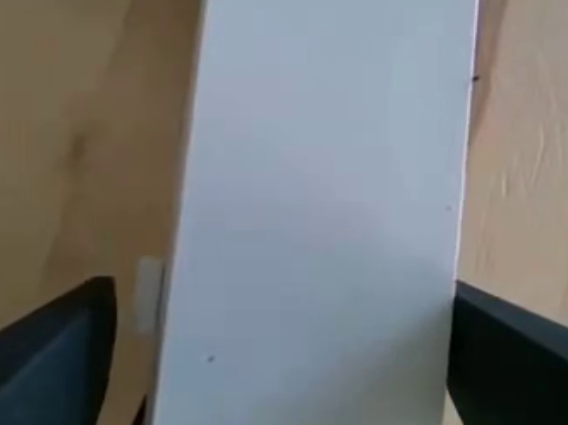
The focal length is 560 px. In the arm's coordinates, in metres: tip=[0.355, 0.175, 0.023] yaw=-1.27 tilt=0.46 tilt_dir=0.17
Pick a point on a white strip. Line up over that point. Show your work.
White strip: at (302, 377)
Where the gripper would land: (280, 303)
Gap right in the picture ~ -0.001 m
Gap up in the picture ~ -0.009 m
Picture right, in the arm's axes = (cos(yaw), sin(yaw)) = (cos(-1.27), sin(-1.27)) = (0.296, -0.955)
Picture up, in the arm's axes = (-sin(yaw), cos(yaw)) = (0.955, 0.296)
Move = gap right * picture right + gap up * picture up = -0.001 * (0.296, -0.955) + (-0.009) * (0.955, 0.296) = (-0.009, -0.002) m
New position = tip + move = (0.355, 0.175) + (-0.009, -0.002) = (0.346, 0.173) m
Length of the move = sqrt((-0.009)**2 + (-0.002)**2) = 0.009 m
Lined up before the move (within 0.02 m)? 0.009 < 0.02, so yes
